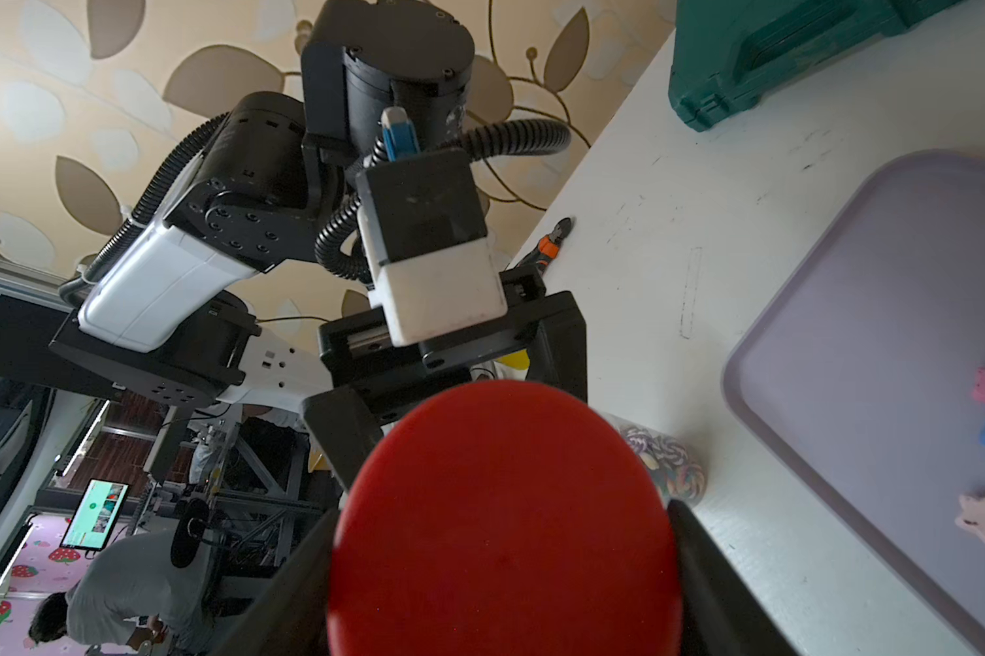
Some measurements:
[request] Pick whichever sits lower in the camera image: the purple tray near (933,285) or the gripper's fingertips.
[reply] The gripper's fingertips
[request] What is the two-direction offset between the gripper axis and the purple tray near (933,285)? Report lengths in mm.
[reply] Right by 281 millimeters, then down by 38 millimeters
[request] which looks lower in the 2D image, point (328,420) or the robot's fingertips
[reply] The robot's fingertips
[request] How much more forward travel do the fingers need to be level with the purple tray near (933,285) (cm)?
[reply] 18.9 centimeters
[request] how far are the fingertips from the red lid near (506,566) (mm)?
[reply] 13 millimeters
